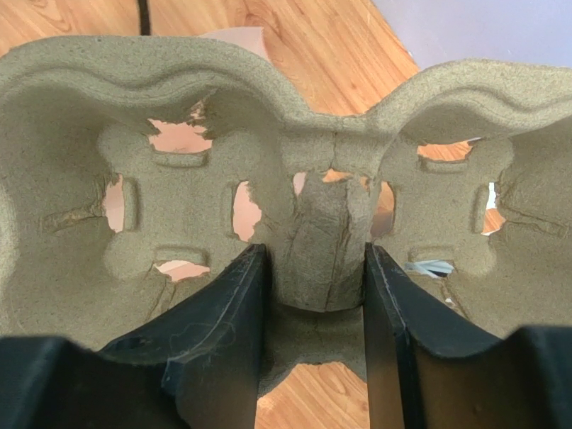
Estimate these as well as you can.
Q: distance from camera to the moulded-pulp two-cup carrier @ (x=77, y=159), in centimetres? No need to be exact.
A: It's about 15 centimetres away.
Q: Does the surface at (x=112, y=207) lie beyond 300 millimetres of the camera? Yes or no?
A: No
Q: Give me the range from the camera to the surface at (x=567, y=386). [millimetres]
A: It's roughly 32 millimetres from the lens.
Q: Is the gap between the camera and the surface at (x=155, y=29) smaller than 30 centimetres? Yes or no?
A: No
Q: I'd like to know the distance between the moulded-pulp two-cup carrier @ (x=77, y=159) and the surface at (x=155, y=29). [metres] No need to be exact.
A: It's about 0.37 metres.
